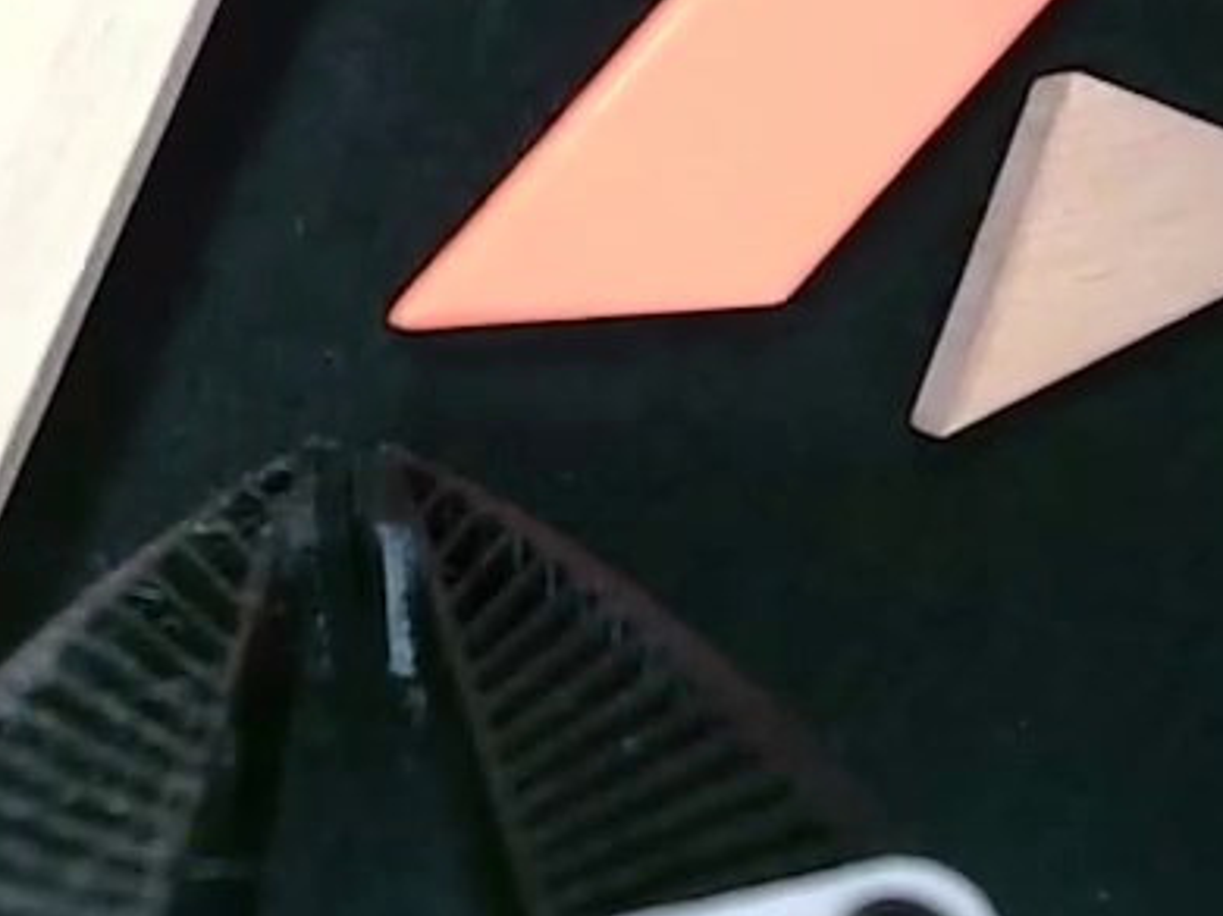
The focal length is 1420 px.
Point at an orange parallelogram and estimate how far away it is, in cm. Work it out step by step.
Pixel: (832, 29)
Edges: (656, 11), (870, 201)
Size in the image = √((870 - 656)² + (201 - 11)²) = 286 px
Actual size ≈ 2.6 cm
Depth = focal length · actual size / size in the image = 1420 · 2.6 / 286 = 12.9 cm
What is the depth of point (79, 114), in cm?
12.9
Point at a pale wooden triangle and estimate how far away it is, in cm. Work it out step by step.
Pixel: (1136, 211)
Edges: (1041, 84), (1163, 328)
Size in the image = √((1163 - 1041)² + (328 - 84)²) = 273 px
Actual size ≈ 2.6 cm
Depth = focal length · actual size / size in the image = 1420 · 2.6 / 273 = 13.5 cm
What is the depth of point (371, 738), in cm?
13.5
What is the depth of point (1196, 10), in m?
0.139
